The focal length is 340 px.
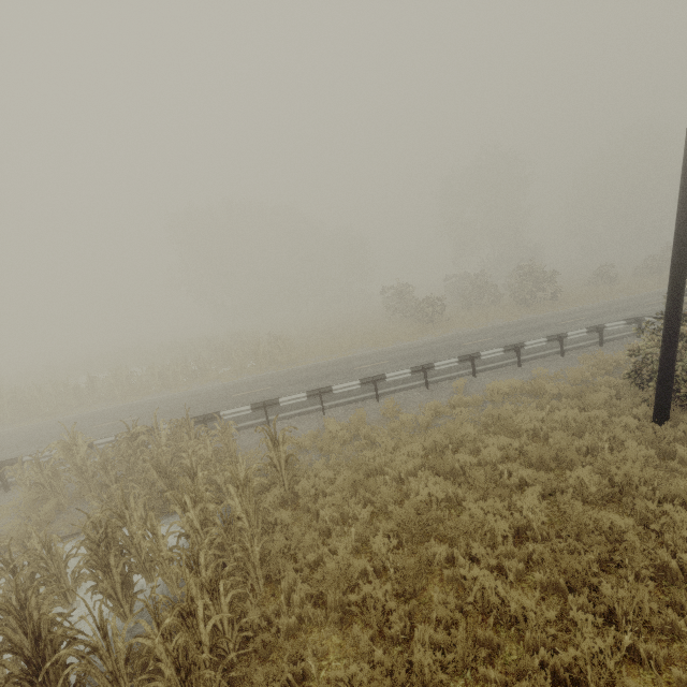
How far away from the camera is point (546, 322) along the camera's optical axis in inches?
773

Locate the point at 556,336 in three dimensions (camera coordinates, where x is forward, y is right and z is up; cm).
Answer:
(1430, 887, 29)

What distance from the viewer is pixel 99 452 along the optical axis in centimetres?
885

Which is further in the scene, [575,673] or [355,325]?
[355,325]

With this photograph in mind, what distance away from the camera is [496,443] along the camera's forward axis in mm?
8289

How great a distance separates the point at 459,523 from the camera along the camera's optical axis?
18.7 feet

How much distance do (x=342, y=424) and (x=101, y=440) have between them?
790cm

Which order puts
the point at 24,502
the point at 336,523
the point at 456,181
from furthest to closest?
the point at 456,181 > the point at 24,502 > the point at 336,523

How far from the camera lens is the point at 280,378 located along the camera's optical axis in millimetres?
17484

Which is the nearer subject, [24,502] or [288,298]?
[24,502]

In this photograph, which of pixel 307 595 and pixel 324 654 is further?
pixel 307 595

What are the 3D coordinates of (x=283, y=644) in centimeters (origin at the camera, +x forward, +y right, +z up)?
(434, -75, -380)

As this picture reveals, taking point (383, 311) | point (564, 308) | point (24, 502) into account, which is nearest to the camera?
point (24, 502)

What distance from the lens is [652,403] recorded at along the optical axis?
8.73m

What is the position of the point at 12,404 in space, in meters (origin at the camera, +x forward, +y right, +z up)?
(19.83, -19.12, -3.50)

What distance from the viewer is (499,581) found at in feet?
14.9
